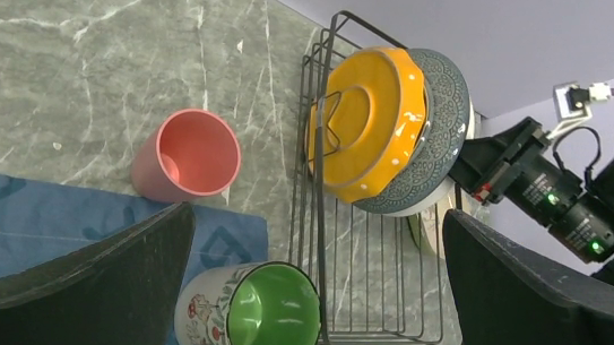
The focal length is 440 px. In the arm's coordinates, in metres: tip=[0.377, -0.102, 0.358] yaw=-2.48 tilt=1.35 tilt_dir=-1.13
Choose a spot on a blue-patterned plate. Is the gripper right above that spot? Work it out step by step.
Blue-patterned plate: at (447, 92)
Where the gripper would land: (63, 286)
Offset right in the picture ≈ 0.286 m
Offset up in the picture ≈ 0.218 m
Picture right, in the arm's axes = (cos(yaw), sin(yaw)) = (cos(-2.48), sin(-2.48)) = (-0.789, -0.614)
Picture up, in the arm's axes = (-sin(yaw), cos(yaw)) = (0.614, -0.789)
Move = offset right × picture right + offset up × picture up = 0.286 × (-0.789, -0.614) + 0.218 × (0.614, -0.789) = (-0.092, -0.348) m
Target = tip + move = (0.377, -0.102) + (-0.092, -0.348) = (0.285, -0.450) m
Length of the move = √((-0.092)² + (-0.348)²) = 0.360 m
Lined up (within 0.02 m)? 0.360 ≥ 0.02, so no
